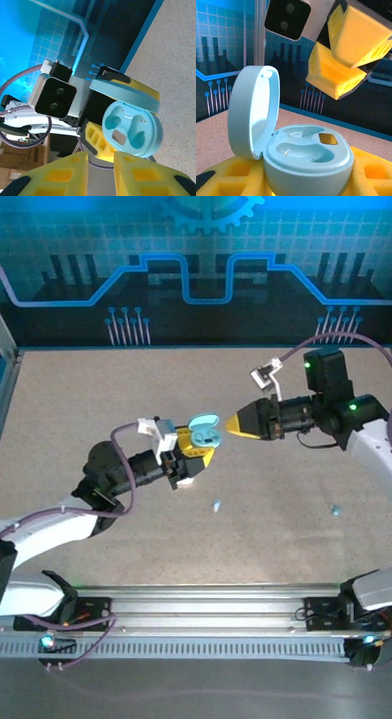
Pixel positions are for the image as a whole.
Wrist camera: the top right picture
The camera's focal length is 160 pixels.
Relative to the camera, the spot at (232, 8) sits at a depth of 637 millimeters.
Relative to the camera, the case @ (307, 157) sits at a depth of 69 millimeters.
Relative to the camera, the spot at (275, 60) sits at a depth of 794 millimeters.
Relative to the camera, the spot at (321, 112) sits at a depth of 760 millimeters.
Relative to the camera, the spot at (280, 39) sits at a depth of 750 millimeters.
